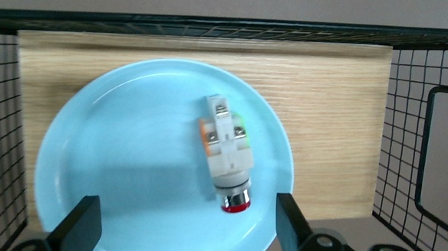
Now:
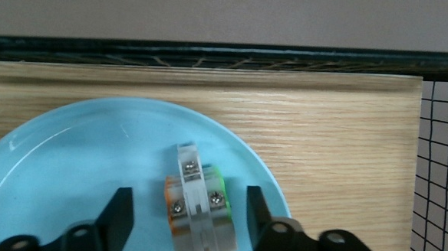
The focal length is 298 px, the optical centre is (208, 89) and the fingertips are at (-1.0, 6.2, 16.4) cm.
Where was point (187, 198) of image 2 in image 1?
[219, 129]
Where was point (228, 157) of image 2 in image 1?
[243, 105]
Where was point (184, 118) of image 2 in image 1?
[212, 75]
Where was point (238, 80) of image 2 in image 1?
[252, 48]
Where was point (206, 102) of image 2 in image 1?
[227, 64]
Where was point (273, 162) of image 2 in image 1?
[277, 111]
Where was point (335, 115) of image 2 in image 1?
[325, 76]
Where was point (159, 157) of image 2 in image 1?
[192, 105]
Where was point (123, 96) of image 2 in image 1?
[165, 59]
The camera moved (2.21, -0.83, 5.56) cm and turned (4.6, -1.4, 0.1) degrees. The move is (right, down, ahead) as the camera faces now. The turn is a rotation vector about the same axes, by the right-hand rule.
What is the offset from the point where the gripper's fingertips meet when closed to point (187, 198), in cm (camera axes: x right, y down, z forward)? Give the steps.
Match in image 1: (219, 129)
Lens distortion: small
Without the rotation = (219, 129) rotated by (-4.6, 1.4, -0.1) degrees = (227, 154)
Shift in y = 154 - 198 = -44 px
Pixels from centre = 154 - 89 = 65 px
Depth = (focal length * move down - pixels from centre * move ahead) / shift = (298 * (-0.83) - 65 * 5.56) / (-44) = (-247.34 - 361.4) / (-44) = -608.74 / (-44) = 13.8 cm
Right of the camera = (x - centre x) * depth / focal length = (187 - 208) * 13.8 / 298 = -1.0 cm
Down from the camera = (y - centre y) * depth / focal length = (198 - 89) * 13.8 / 298 = 5.0 cm
Offset = (right, down, depth) - fingertips = (-1.0, 5.0, 13.8) - (-1.0, 6.2, 16.4) = (0.0, -1.2, -2.6) cm
Between the fingers? maybe
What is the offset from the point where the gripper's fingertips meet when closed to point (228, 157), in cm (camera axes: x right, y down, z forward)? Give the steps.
Match in image 1: (243, 105)
Lens distortion: small
Without the rotation = (243, 105) rotated by (-4.6, 1.4, -0.1) degrees = (251, 129)
Shift in y = 129 - 157 = -28 px
Pixels from centre = 129 - 89 = 40 px
Depth = (focal length * move down - pixels from centre * move ahead) / shift = (298 * (-0.83) - 40 * 5.56) / (-28) = (-247.34 - 222.4) / (-28) = -469.74 / (-28) = 16.8 cm
Right of the camera = (x - centre x) * depth / focal length = (228 - 208) * 16.8 / 298 = 1.1 cm
Down from the camera = (y - centre y) * depth / focal length = (157 - 89) * 16.8 / 298 = 3.8 cm
Offset = (right, down, depth) - fingertips = (1.1, 3.8, 16.8) - (-1.0, 6.2, 16.4) = (2.1, -2.4, 0.4) cm
Between the fingers? no
